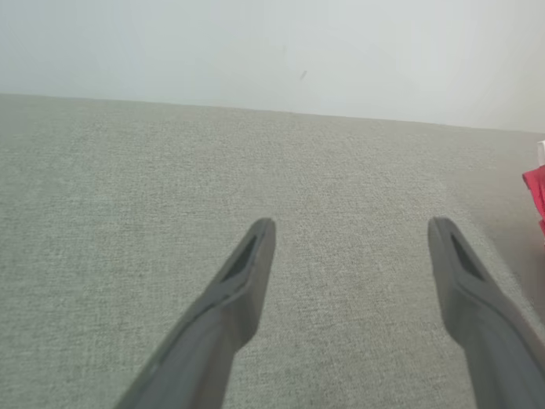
distance from camera to point x=285, y=272? In millimeters, please. Roughly is fine. Spell it out.
Answer:
Two hundred twenty-three millimetres
Range to point x=62, y=190? In millimeters, please. Roughly is fine. Spell it out.
Answer:
Two hundred sixty-three millimetres
Looking at this photo, what's the depth of point x=328, y=285? In millimeters, please. Roughly is fine. Spell it out.
Answer:
Two hundred eighteen millimetres
How far is point x=300, y=202 from me, looking through this camera? In millimeters, please. Roughly is fine. Spell it out.
Answer:
Two hundred seventy-nine millimetres
Does point x=185, y=276 sit beyond the 280 millimetres mark from the camera?
Answer:
No
Which one is less deep in the scene, point x=21, y=278 or point x=227, y=299?
Answer:
Point x=227, y=299
